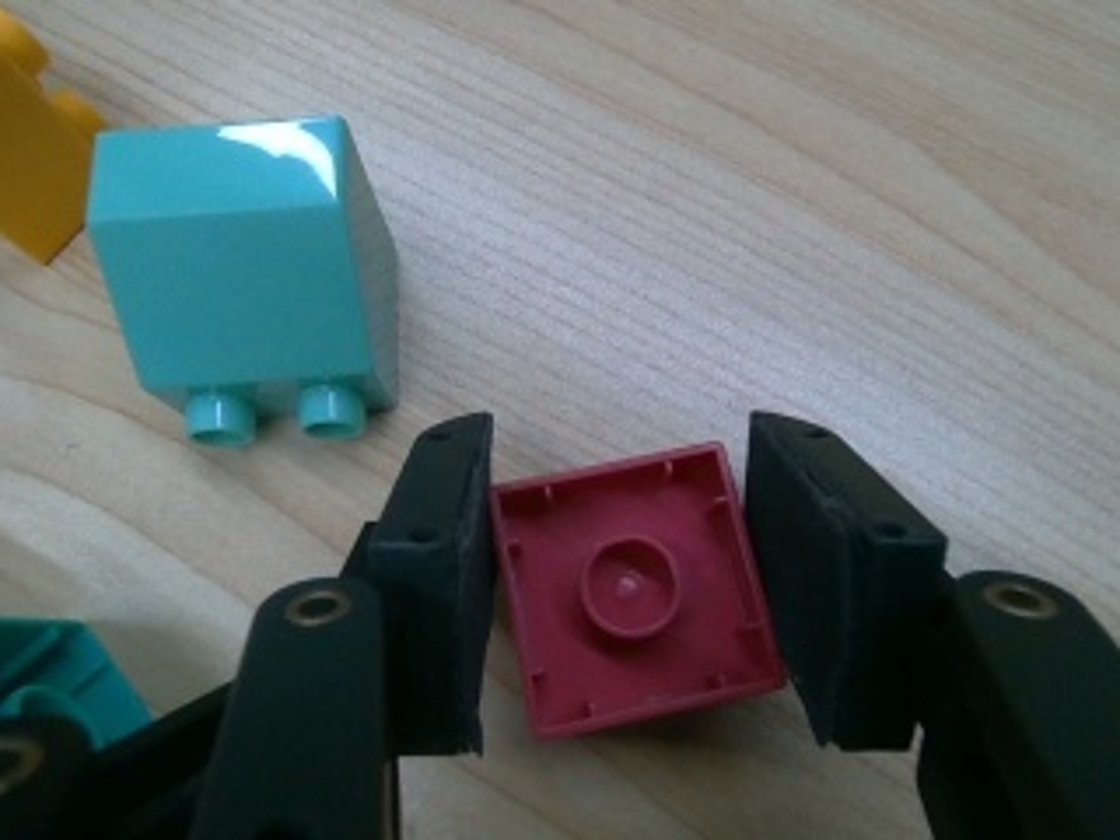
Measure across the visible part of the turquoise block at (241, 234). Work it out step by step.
Real size ≈ 4.3 cm
Opposite edges: (234, 122), (255, 426)
Size in pixels = √((255 - 234)² + (426 - 122)²) = 305 px
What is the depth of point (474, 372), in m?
0.118
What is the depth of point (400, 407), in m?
0.117
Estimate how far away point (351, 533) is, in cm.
11.1
